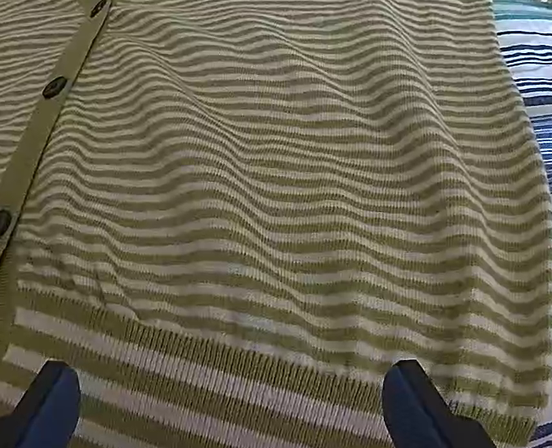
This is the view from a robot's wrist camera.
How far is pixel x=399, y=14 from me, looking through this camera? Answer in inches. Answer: It's 9.8 inches away.
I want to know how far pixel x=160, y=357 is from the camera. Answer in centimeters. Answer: That's 15.1 centimeters.
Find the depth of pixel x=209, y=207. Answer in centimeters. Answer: It's 17.7 centimeters away.
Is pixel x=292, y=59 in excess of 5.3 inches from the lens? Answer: yes
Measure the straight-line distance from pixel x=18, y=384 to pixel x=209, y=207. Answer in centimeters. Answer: Approximately 9.3 centimeters.
